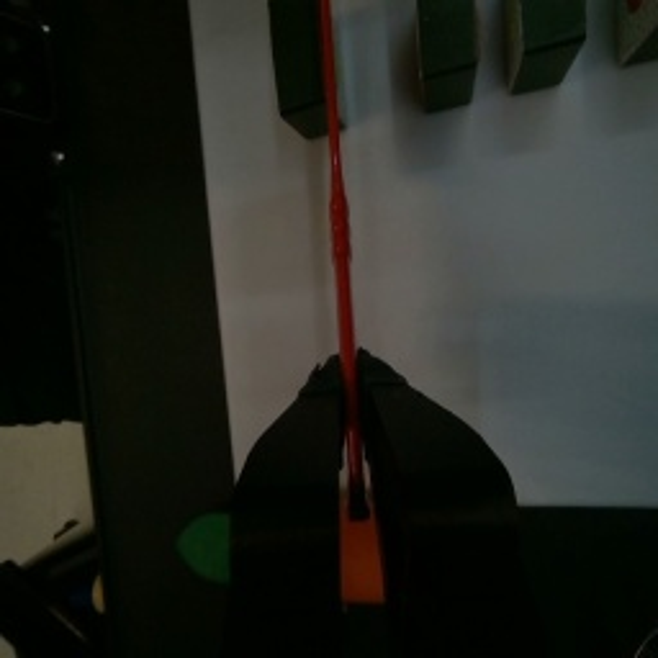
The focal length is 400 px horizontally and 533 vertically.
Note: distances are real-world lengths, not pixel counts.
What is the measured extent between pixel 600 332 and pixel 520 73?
0.310ft

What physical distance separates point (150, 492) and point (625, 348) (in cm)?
28.0

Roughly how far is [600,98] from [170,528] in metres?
0.299

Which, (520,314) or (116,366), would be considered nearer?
(520,314)

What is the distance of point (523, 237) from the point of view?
0.626ft

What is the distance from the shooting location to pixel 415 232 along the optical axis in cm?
20.5

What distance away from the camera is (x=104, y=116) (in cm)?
25.9

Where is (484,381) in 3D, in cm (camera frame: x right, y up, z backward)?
(7.6, -1.9, -20.0)

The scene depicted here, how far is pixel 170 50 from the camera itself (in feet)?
0.794

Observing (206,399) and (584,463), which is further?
(206,399)

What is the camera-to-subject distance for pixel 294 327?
22.8cm

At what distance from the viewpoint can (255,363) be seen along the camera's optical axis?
0.778ft

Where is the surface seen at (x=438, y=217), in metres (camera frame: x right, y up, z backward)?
(0.054, 0.042, -0.202)

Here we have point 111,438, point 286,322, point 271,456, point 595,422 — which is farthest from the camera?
point 111,438

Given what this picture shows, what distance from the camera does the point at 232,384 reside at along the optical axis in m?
0.243

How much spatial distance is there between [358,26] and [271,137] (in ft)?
0.208

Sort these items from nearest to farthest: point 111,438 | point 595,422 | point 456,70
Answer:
1. point 456,70
2. point 595,422
3. point 111,438

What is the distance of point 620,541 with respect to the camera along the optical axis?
186 mm

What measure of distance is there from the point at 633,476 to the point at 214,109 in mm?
261

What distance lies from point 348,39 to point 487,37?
0.226 feet

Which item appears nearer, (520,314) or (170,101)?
(520,314)

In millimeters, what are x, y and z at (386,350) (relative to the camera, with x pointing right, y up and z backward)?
(29, -8, -213)

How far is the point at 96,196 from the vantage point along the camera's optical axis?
26.5cm
